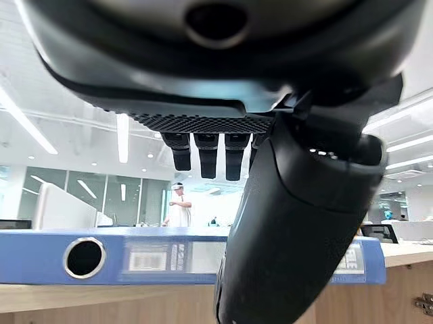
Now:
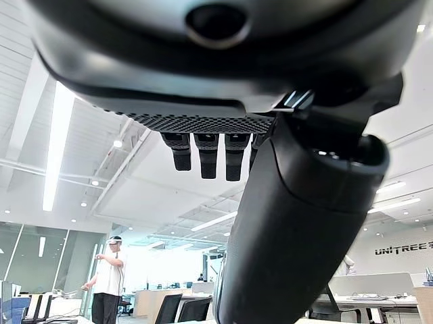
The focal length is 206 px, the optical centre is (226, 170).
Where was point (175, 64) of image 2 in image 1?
on the gripper
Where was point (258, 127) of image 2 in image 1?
on the gripper
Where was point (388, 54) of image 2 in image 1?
on the gripper
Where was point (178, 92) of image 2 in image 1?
on the gripper
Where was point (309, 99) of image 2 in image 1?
on the gripper
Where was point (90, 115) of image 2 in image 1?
hidden
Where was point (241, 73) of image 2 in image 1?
on the gripper
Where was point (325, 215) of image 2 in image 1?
on the gripper
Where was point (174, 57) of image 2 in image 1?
on the gripper
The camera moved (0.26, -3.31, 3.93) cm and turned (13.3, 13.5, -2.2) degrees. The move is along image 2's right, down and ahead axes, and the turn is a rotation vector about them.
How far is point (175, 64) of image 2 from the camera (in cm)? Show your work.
Match in image 1: it moves with the camera, so can't triangulate
Estimated depth ≈ 5.2 cm
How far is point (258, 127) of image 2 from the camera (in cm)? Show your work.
Match in image 1: it moves with the camera, so can't triangulate
Estimated depth ≈ 9.0 cm
